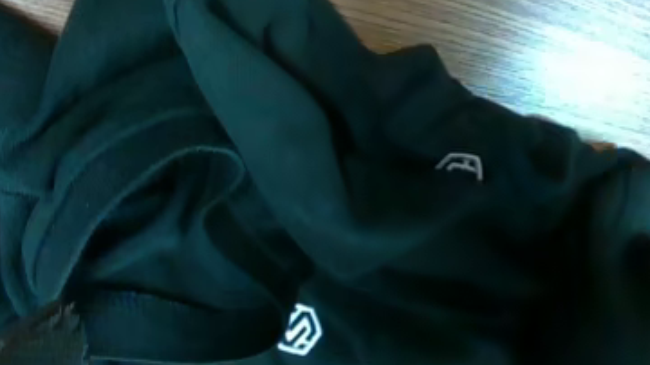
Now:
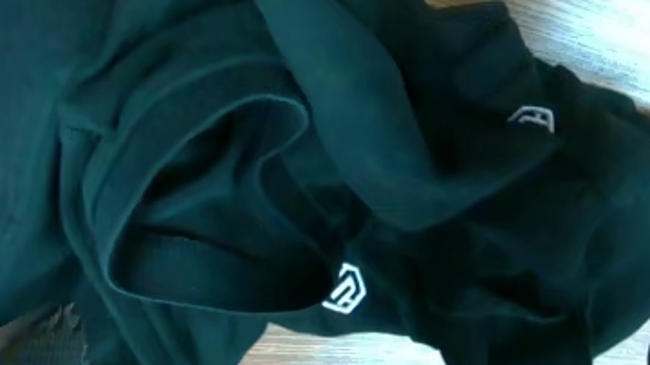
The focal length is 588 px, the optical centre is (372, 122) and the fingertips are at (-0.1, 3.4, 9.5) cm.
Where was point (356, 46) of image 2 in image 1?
[282, 96]
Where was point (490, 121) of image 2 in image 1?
[418, 168]
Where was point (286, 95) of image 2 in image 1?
[219, 145]
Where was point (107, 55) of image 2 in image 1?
[41, 117]
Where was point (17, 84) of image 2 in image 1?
out of view
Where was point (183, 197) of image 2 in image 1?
[127, 252]
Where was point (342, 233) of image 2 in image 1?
[294, 276]
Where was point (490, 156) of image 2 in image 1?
[415, 202]
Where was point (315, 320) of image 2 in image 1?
[270, 364]
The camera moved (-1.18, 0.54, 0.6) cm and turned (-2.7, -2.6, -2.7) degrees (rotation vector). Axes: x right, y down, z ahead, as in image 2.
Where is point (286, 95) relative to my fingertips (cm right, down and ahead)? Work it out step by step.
In image 1: (219, 145)
Lens distortion: small
With the camera's turn undone = (219, 145) rotated by (2.7, 2.6, 2.7) degrees = (247, 111)
Shift in x = 247 - 286 = -39 px
Pixels from centre = 247 - 372 = -125 px
Depth = (focal length * move right - pixels from centre * move ahead) / shift = (588 * (-1.18) - (-125) * 0.6) / (-39) = (-693.84 - (-75)) / (-39) = -618.84 / (-39) = 15.9 cm
Right of the camera = (x - centre x) * depth / focal length = (286 - 372) * 15.9 / 588 = -2.3 cm
Down from the camera = (y - centre y) * depth / focal length = (95 - 122) * 15.9 / 588 = -0.7 cm
Offset = (right, down, depth) - fingertips = (-2.3, -0.7, 15.9) - (-0.1, 3.4, 9.5) = (-2.2, -4.1, 6.4) cm
Between the fingers? no
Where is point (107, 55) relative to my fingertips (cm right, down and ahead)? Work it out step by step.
In image 1: (41, 117)
Lens distortion: small
With the camera's turn undone = (41, 117) rotated by (2.7, 2.6, 2.7) degrees = (76, 75)
Shift in x = 76 - 107 = -31 px
Pixels from centre = 76 - 372 = -296 px
Depth = (focal length * move right - pixels from centre * move ahead) / shift = (588 * (-1.18) - (-296) * 0.6) / (-31) = (-693.84 - (-177.6)) / (-31) = -516.24 / (-31) = 16.7 cm
Right of the camera = (x - centre x) * depth / focal length = (107 - 372) * 16.7 / 588 = -7.5 cm
Down from the camera = (y - centre y) * depth / focal length = (55 - 122) * 16.7 / 588 = -1.9 cm
Offset = (right, down, depth) - fingertips = (-7.5, -1.9, 16.7) - (-0.1, 3.4, 9.5) = (-7.4, -5.3, 7.2) cm
Between the fingers? no
